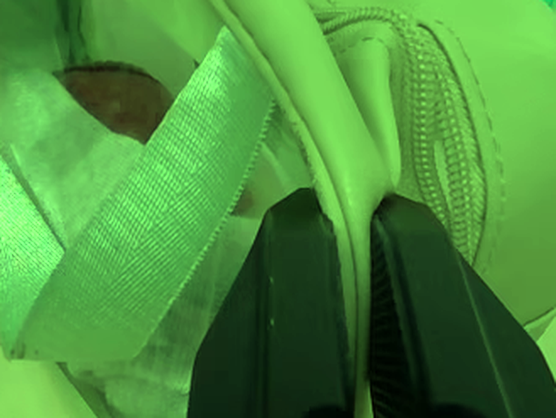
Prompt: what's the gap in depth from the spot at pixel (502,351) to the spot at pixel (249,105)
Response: 31 millimeters.

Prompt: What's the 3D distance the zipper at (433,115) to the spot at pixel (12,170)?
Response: 119 millimeters.

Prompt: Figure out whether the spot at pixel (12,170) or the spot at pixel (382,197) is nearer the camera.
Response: The spot at pixel (382,197).

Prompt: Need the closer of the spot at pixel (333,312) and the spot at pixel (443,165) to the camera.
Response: The spot at pixel (333,312).

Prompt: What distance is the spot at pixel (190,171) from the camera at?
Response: 106 millimeters.

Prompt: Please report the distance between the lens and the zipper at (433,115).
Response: 107 millimeters.

